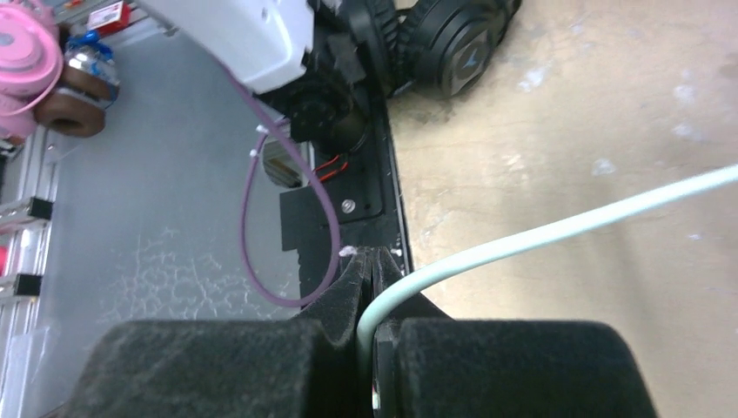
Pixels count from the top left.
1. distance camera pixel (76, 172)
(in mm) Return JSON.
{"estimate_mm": 549}
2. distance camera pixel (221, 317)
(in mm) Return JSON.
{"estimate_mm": 406}
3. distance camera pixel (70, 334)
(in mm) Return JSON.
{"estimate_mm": 473}
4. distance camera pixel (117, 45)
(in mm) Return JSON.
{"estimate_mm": 591}
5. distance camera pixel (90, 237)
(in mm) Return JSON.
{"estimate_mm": 505}
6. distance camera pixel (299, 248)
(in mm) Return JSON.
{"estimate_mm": 396}
